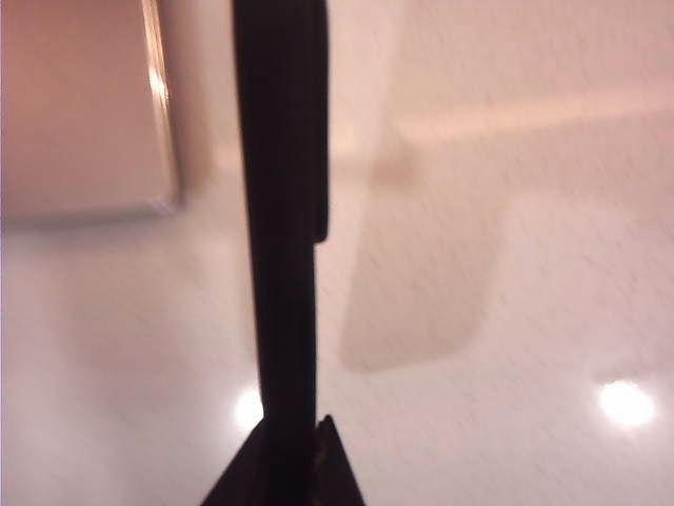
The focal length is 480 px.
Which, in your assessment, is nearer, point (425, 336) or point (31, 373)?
point (425, 336)

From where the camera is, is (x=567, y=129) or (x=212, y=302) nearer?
(x=567, y=129)

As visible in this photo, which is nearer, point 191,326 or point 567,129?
point 567,129

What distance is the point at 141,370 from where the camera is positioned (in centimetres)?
23.8

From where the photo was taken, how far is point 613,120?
0.190m

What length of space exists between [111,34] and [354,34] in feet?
0.348

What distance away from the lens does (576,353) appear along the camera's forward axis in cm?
19.7

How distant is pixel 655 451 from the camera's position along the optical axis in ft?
0.637

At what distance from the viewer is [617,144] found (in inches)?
7.48

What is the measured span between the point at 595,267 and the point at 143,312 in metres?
0.204

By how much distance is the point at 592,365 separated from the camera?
196 millimetres

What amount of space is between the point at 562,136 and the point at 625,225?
0.043m

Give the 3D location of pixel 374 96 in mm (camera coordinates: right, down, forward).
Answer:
(14, -67, 208)

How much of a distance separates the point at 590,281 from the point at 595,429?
0.061 metres

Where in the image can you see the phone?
(279, 211)

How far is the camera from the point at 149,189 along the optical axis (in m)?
0.212

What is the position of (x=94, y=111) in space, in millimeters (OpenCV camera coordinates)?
(-111, -62, 214)

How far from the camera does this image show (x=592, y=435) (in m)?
0.199
